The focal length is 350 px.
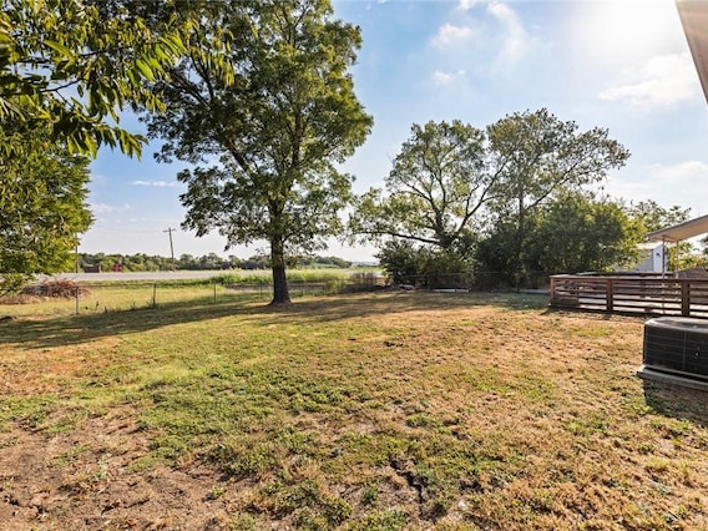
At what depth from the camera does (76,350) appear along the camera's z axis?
22.4 feet

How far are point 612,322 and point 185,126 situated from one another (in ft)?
47.6

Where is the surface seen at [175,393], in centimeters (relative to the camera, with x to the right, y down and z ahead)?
(-230, 164, 441)

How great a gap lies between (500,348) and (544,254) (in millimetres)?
14405

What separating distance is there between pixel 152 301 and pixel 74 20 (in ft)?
54.8

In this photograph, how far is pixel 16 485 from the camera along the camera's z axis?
2.64 meters

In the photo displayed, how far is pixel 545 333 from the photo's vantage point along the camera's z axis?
730 centimetres

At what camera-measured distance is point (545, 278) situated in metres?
18.3

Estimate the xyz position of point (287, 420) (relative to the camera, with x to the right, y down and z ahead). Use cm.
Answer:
(-70, 161, 360)

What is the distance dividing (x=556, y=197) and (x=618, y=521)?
2125cm

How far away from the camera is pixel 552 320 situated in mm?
8671

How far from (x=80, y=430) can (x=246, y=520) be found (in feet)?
8.18

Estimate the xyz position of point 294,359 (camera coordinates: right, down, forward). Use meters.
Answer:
(-0.99, 1.57, 5.79)

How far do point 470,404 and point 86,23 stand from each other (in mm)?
4357

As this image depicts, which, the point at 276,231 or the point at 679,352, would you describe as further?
the point at 276,231

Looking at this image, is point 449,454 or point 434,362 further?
point 434,362

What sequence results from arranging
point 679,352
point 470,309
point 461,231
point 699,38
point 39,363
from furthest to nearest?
1. point 461,231
2. point 470,309
3. point 39,363
4. point 679,352
5. point 699,38

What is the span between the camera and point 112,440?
3.30 meters

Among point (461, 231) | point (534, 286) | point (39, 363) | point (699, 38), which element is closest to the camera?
point (699, 38)

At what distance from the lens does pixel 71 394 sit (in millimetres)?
4494

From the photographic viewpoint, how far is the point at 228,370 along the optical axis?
207 inches

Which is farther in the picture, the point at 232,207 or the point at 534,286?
the point at 534,286

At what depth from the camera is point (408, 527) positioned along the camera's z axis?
7.04 ft
